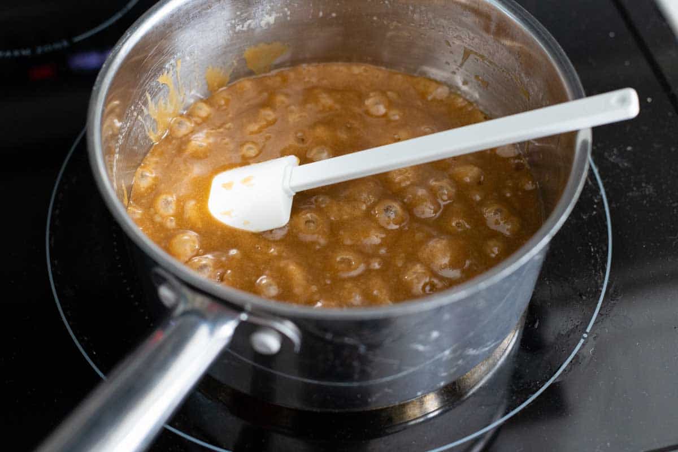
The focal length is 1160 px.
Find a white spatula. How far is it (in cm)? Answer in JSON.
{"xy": [285, 176], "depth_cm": 50.7}
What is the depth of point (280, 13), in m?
0.57
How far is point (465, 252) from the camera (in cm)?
51.8
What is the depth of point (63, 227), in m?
0.53
